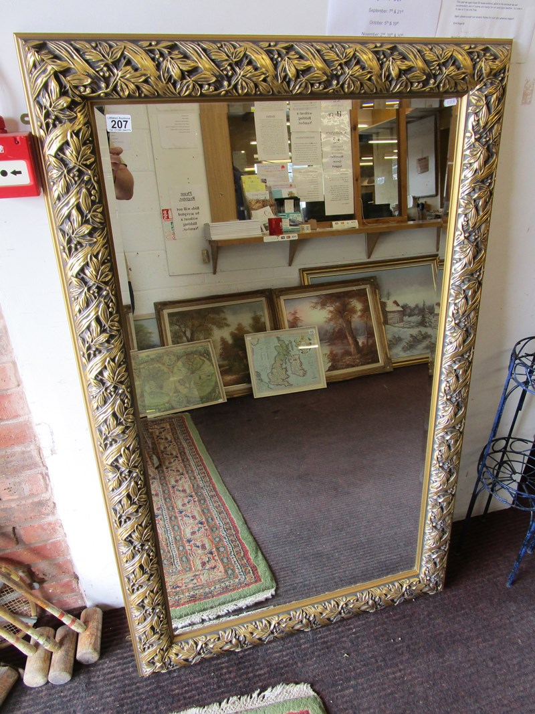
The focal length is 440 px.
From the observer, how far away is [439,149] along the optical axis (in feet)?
3.28

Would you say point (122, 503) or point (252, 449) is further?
point (252, 449)

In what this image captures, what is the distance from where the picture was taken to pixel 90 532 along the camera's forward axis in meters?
1.21

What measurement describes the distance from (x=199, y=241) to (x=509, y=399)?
112 cm

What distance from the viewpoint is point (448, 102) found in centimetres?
95

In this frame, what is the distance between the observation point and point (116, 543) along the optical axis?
40.6 inches

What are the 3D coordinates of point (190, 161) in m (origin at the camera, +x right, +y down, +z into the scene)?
(-0.15, -0.39, 0.88)

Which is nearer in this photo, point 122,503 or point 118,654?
point 122,503

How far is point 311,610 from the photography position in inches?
48.0

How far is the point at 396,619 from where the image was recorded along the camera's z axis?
127 centimetres

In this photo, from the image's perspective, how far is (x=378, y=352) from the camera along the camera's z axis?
119 cm

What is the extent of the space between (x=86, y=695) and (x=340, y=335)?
3.70 feet

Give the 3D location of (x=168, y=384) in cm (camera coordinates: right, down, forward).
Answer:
(-23, 6, 102)

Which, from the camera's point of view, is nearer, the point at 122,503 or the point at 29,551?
the point at 122,503

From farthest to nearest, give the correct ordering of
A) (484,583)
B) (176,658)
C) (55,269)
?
1. (484,583)
2. (176,658)
3. (55,269)

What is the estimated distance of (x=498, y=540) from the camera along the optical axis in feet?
5.02

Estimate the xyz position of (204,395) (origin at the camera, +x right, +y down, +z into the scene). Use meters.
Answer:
(-0.15, 0.09, 1.07)

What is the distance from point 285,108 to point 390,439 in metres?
0.89

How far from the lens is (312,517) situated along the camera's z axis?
50.9 inches

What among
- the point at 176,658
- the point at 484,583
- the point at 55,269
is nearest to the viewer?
the point at 55,269

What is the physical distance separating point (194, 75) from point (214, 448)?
810 mm

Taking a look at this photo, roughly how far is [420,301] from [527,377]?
39cm

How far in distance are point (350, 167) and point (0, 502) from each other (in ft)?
3.94
